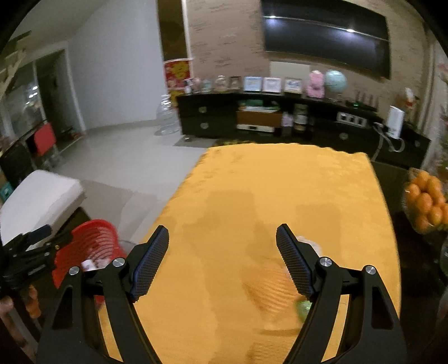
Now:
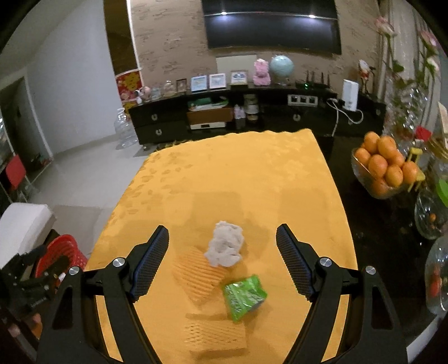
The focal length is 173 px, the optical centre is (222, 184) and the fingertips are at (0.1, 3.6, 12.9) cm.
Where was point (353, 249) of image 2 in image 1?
[399, 277]
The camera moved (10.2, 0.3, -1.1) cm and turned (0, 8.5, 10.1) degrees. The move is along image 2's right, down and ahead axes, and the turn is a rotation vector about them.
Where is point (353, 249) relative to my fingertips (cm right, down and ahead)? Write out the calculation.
Same point in image 1: (399, 277)
Lens distortion: too large to triangulate
Estimated depth ≈ 20.6 cm
Right of the camera ≈ 21.3 cm
Down from the camera ≈ 10.6 cm
Offset = (right, down, depth) - fingertips = (21.3, 10.6, 20.6) - (0.1, 3.6, 12.9) = (21.2, 7.0, 7.7) cm
Between the fingers? no
